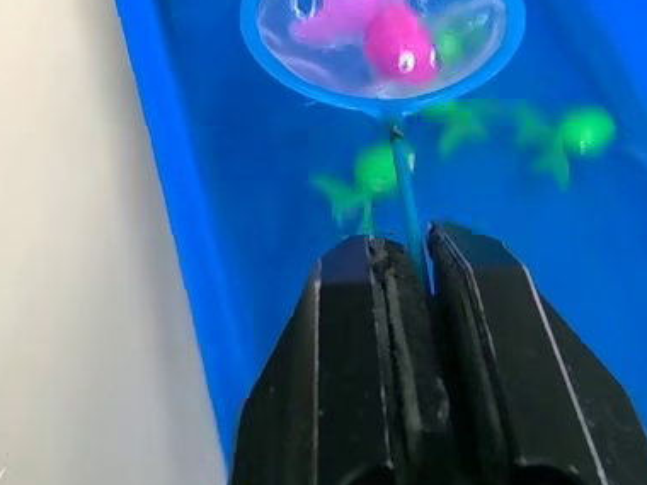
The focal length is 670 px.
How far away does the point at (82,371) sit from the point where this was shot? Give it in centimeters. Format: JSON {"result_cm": 21.6}
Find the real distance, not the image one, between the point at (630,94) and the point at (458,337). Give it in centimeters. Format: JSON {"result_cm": 20.5}
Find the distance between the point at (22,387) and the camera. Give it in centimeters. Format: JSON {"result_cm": 21.5}
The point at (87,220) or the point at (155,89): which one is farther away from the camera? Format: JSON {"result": "point at (87,220)"}
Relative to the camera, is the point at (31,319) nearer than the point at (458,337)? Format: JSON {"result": false}
